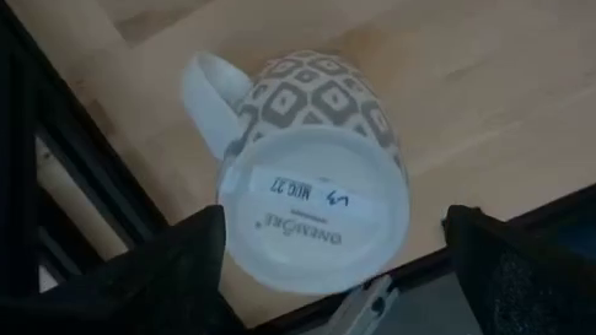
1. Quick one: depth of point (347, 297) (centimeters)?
26.5 cm.
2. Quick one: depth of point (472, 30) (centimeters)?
20.4 cm.
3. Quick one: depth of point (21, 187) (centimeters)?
16.6 cm.
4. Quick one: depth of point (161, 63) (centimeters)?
21.5 cm.
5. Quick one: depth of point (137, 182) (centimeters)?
24.0 cm.
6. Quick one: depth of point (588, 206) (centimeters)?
24.0 cm.
